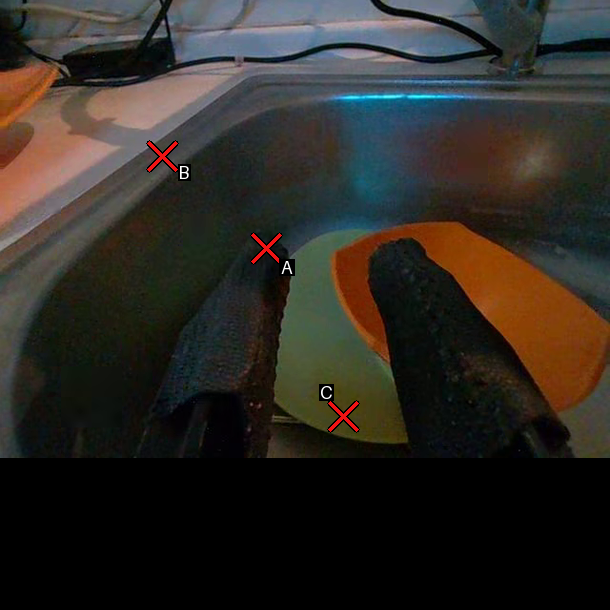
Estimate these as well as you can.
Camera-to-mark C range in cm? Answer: 27.4
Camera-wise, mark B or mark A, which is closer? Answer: mark A
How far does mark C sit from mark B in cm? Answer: 23.2
